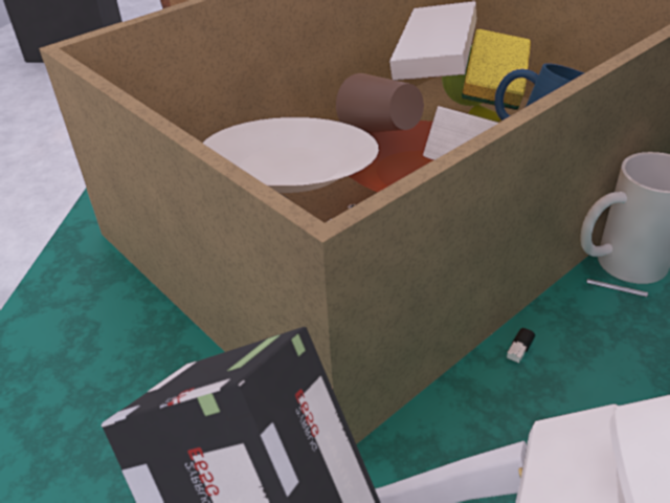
the spot at (160, 106) compared to the plug near (520, 344), nearer: The plug near (520, 344).
Distance (the plate near (295, 151), the mug near (634, 221)): 34.1cm.
viewer distance to the spot at (377, 383): 51.9cm.
distance between the plug near (520, 344) and the sponge near (493, 66): 35.3cm.
less depth (the mug near (634, 221) vs the spot at (94, 23)): The mug near (634, 221).
